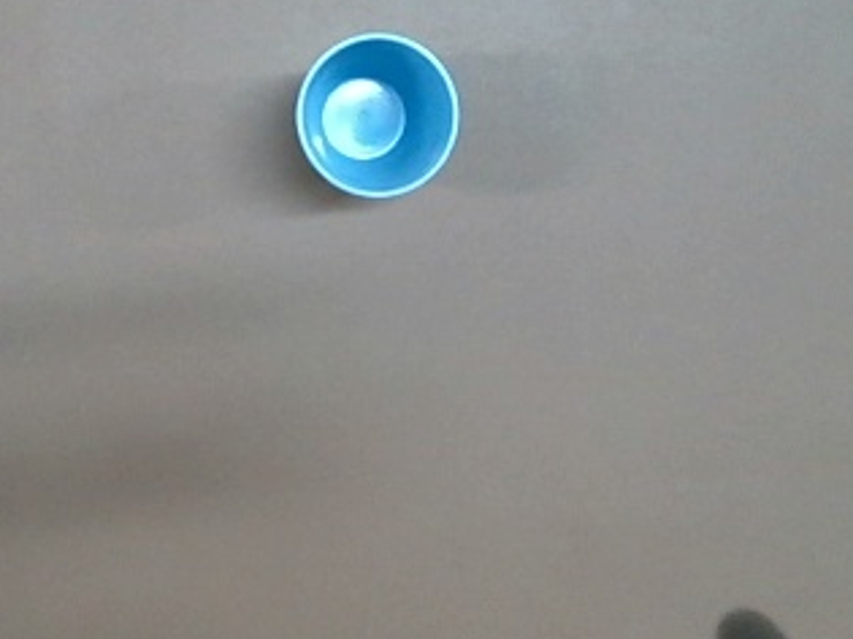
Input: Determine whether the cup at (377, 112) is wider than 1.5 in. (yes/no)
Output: yes
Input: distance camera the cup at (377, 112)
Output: 0.60 m
